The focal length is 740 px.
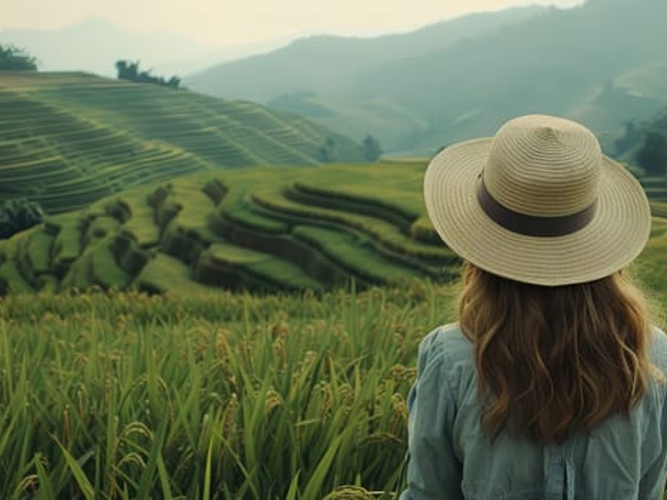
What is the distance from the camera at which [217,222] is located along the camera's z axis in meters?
28.3

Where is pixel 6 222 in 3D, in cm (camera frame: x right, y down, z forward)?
(-1683, -143, 3804)

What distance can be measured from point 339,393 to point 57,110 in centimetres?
5683

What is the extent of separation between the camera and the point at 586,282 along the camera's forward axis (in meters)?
1.14

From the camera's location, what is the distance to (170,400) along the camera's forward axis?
6.54 feet

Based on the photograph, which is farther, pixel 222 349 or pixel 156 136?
pixel 156 136

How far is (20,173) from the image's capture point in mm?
45631

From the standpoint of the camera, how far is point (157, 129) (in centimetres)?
6239

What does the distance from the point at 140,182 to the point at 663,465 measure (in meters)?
54.7

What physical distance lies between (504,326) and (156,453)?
0.77 meters

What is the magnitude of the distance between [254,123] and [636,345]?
72.3m

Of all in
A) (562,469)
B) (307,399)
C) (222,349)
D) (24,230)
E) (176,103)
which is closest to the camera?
(562,469)

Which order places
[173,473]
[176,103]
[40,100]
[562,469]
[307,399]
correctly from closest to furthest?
[562,469] → [173,473] → [307,399] → [40,100] → [176,103]

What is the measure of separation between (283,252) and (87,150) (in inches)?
1309

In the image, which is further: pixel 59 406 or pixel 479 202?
pixel 59 406

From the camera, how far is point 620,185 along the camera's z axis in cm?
129

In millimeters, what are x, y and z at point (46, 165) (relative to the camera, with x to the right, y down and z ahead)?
(-18688, -5532, 48172)

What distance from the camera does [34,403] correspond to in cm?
212

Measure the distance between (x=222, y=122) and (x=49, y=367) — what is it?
66.7 m

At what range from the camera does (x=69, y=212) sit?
45146mm

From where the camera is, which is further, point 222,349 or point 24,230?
point 24,230

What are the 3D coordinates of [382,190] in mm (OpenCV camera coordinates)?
(1712, -2094, 26309)

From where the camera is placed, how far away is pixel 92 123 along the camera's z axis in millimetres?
55805
